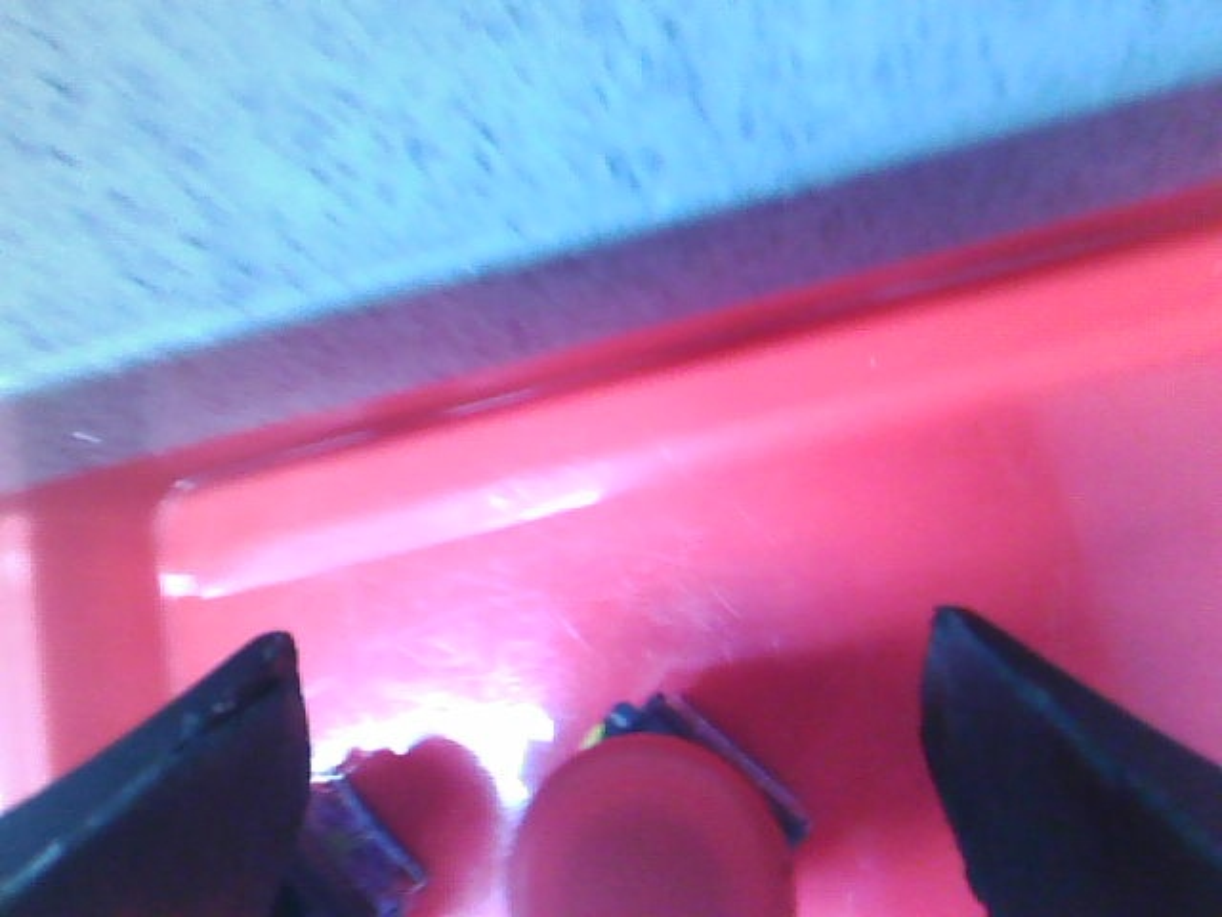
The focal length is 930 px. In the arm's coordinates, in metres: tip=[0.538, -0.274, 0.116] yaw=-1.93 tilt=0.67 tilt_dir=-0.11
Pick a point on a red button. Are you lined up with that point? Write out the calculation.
Red button: pixel (650, 831)
Spot straight below the gripper: (697, 697)
Error right in the image ≈ 0.003 m
Error up in the image ≈ -0.016 m
Image right, in the arm's axes = (cos(yaw), sin(yaw)) = (cos(-1.93), sin(-1.93)) = (-0.352, -0.936)
Image up, in the arm's axes = (-sin(yaw), cos(yaw)) = (0.936, -0.352)
Move = error right × image right + error up × image up = 0.003 × (-0.352, -0.936) + (-0.016) × (0.936, -0.352) = (-0.016, 0.003) m
New position = tip + move = (0.538, -0.274) + (-0.016, 0.003) = (0.522, -0.271) m
Length of the move = √((-0.016)² + 0.003²) = 0.016 m
Lined up (within 0.02 m)? 0.016 < 0.02, so yes
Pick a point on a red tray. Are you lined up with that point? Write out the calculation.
Red tray: pixel (764, 497)
Spot straight below the gripper: (697, 697)
Error right in the image ≈ 0.017 m
Error up in the image ≈ 0.041 m
Image right, in the arm's axes = (cos(yaw), sin(yaw)) = (cos(-1.93), sin(-1.93)) = (-0.352, -0.936)
Image up, in the arm's axes = (-sin(yaw), cos(yaw)) = (0.936, -0.352)
Move = error right × image right + error up × image up = 0.017 × (-0.352, -0.936) + 0.041 × (0.936, -0.352) = (0.032, -0.030) m
New position = tip + move = (0.538, -0.274) + (0.032, -0.030) = (0.570, -0.304) m
Length of the move = √(0.032² + (-0.030)²) = 0.044 m
Lined up (within 0.02 m)? 0.044 ≥ 0.02, so no
